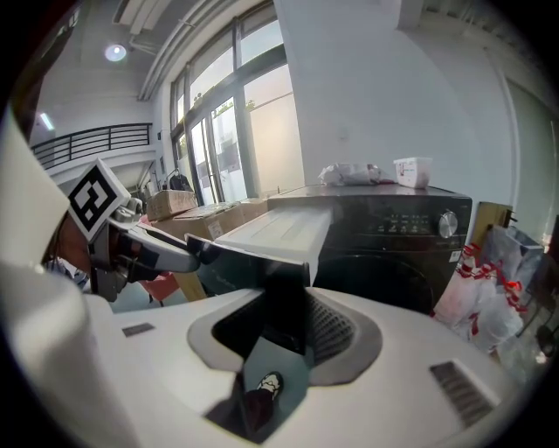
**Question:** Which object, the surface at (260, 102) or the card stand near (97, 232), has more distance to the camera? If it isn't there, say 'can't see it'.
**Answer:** can't see it

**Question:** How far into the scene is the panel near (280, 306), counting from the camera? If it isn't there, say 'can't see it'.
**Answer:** 4 in

